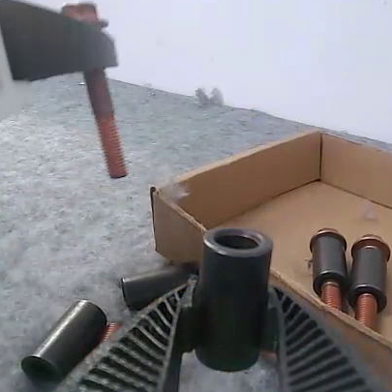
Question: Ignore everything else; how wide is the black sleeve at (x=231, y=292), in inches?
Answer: 0.7 in

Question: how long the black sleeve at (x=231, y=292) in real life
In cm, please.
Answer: It's 3.6 cm long.

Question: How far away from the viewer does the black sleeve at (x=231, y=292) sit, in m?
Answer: 0.104 m.

